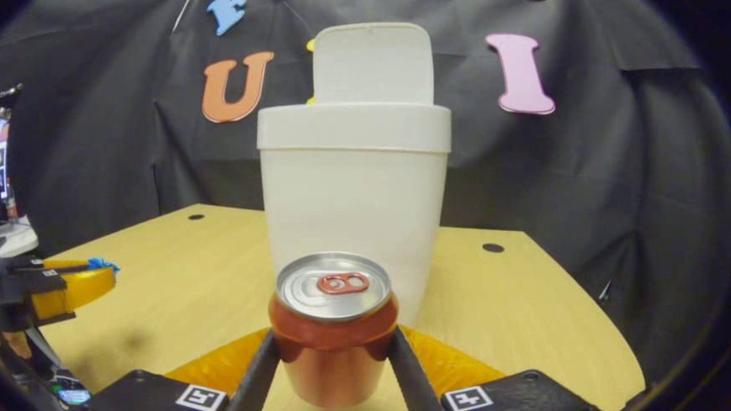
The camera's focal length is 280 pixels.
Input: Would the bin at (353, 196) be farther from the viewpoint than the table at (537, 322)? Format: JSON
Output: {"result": false}
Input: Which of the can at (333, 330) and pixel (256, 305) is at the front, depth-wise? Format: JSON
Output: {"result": "can at (333, 330)"}
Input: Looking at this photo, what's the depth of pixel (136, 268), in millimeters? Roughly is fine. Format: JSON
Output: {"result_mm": 392}
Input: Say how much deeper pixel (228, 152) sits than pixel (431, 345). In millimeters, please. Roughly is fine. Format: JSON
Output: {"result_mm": 728}
